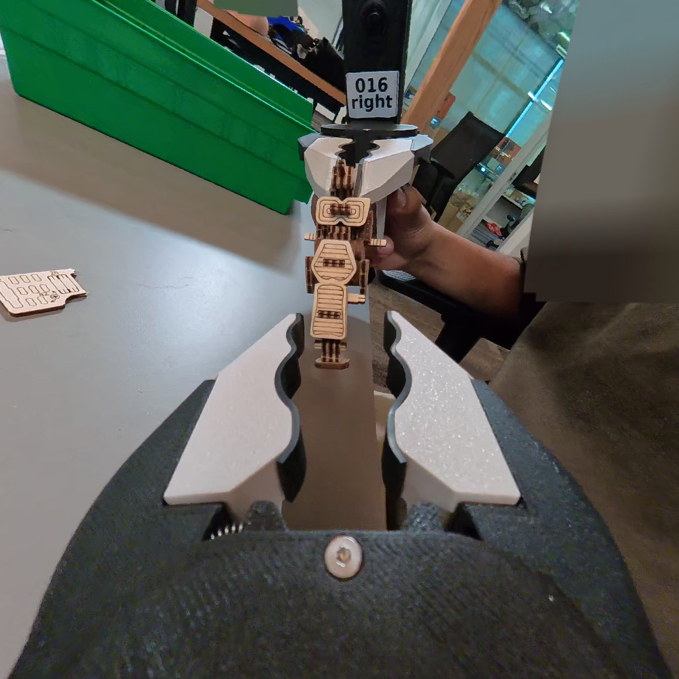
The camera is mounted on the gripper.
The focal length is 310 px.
### For this image, is the camera closer to point column 234, row 72 or not, when compared with point column 298, row 381?
no

### For this image, is the camera closer to point column 242, row 669 or not, when compared with point column 14, row 238?
yes

### For this image, is the camera closer to point column 74, row 505 or not, when compared with point column 265, row 459?
no

### Find the depth of point column 219, row 155. In centimeters, please. Number only.
35.0

### Please determine how far apart point column 74, row 505 and point column 234, row 72 are. In centimeters, please. Number only.
55.8

